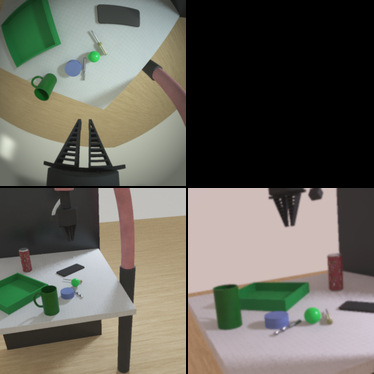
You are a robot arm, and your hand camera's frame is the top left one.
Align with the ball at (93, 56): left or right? right
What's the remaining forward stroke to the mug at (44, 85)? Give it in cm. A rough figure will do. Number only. 16
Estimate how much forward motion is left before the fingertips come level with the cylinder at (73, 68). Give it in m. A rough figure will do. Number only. 0.22
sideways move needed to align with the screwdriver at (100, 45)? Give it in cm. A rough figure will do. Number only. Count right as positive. +4
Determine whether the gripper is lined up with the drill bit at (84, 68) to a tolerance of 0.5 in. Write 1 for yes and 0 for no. 0
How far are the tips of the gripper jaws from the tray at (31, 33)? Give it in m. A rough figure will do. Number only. 0.36
